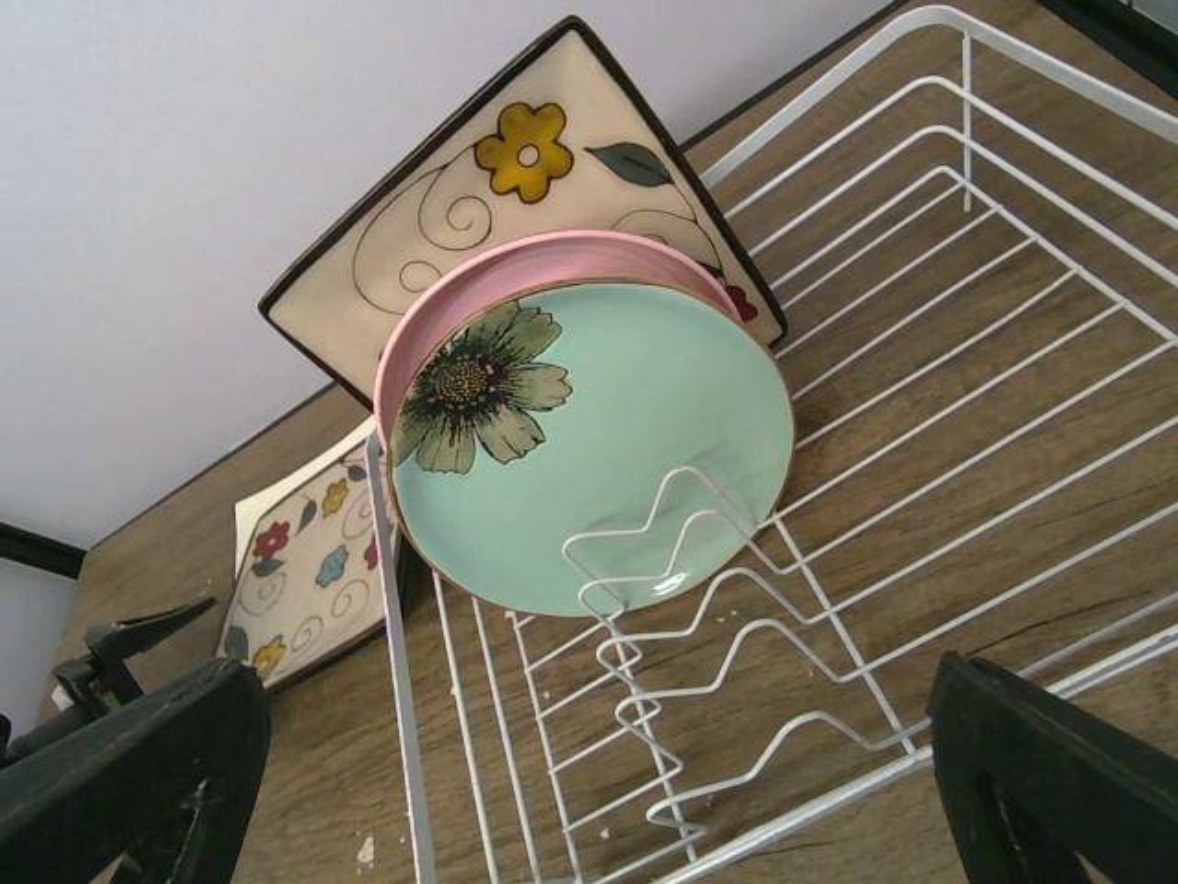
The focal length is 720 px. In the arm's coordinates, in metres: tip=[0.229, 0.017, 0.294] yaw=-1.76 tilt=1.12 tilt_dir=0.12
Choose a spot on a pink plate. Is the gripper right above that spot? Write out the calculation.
Pink plate: pixel (545, 258)
Where the gripper would land: (956, 852)
Offset right in the image ≈ -0.083 m
Offset up in the image ≈ 0.220 m
Image right, in the arm's axes = (cos(yaw), sin(yaw)) = (cos(-1.76), sin(-1.76)) = (-0.188, -0.982)
Image up, in the arm's axes = (-sin(yaw), cos(yaw)) = (0.982, -0.188)
Move = offset right × image right + offset up × image up = -0.083 × (-0.188, -0.982) + 0.220 × (0.982, -0.188) = (0.232, 0.040) m
Target = tip + move = (0.229, 0.017) + (0.232, 0.040) = (0.461, 0.057) m
Distance to move = √(0.232² + 0.040²) = 0.235 m
Lined up (within 0.02 m)? 0.235 ≥ 0.02, so no
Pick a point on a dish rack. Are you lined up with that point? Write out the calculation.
Dish rack: pixel (1040, 378)
Where the gripper would land: (956, 852)
Offset right in the image ≈ 0.094 m
Offset up in the image ≈ 0.204 m
Image right, in the arm's axes = (cos(yaw), sin(yaw)) = (cos(-1.76), sin(-1.76)) = (-0.188, -0.982)
Image up, in the arm's axes = (-sin(yaw), cos(yaw)) = (0.982, -0.188)
Move = offset right × image right + offset up × image up = 0.094 × (-0.188, -0.982) + 0.204 × (0.982, -0.188) = (0.183, -0.131) m
Target = tip + move = (0.229, 0.017) + (0.183, -0.131) = (0.412, -0.114) m
Distance to move = √(0.183² + (-0.131)²) = 0.225 m
Lined up (within 0.02 m)? 0.225 ≥ 0.02, so no
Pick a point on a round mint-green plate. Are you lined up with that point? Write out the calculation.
Round mint-green plate: pixel (542, 428)
Where the gripper would land: (956, 852)
Offset right in the image ≈ -0.123 m
Offset up in the image ≈ 0.178 m
Image right, in the arm's axes = (cos(yaw), sin(yaw)) = (cos(-1.76), sin(-1.76)) = (-0.188, -0.982)
Image up, in the arm's axes = (-sin(yaw), cos(yaw)) = (0.982, -0.188)
Move = offset right × image right + offset up × image up = -0.123 × (-0.188, -0.982) + 0.178 × (0.982, -0.188) = (0.198, 0.087) m
Target = tip + move = (0.229, 0.017) + (0.198, 0.087) = (0.427, 0.104) m
Distance to move = √(0.198² + 0.087²) = 0.216 m
Lined up (within 0.02 m)? 0.216 ≥ 0.02, so no
